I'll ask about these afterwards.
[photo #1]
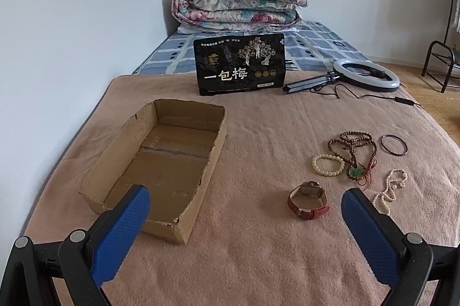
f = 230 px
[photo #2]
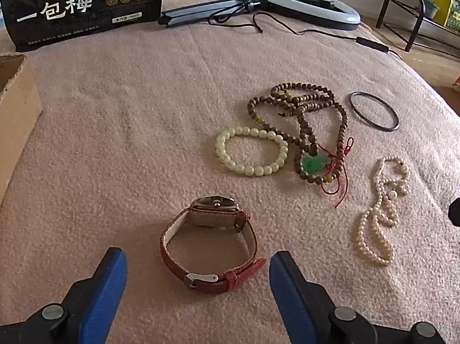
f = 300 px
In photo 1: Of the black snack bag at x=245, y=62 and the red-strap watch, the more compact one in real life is the red-strap watch.
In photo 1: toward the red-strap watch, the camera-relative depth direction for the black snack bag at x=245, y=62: closer
